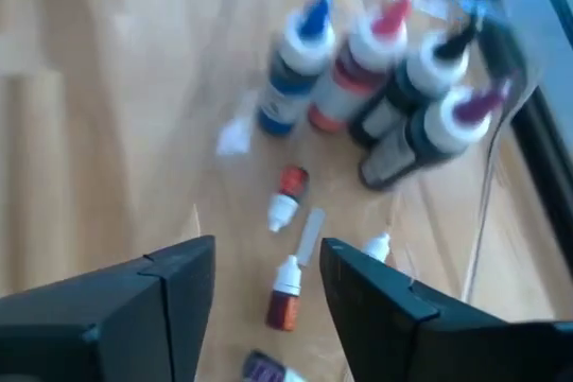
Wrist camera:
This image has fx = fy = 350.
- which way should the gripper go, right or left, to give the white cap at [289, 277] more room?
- left
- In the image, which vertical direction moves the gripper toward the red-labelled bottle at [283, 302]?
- down
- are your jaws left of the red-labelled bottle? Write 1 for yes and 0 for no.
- 1
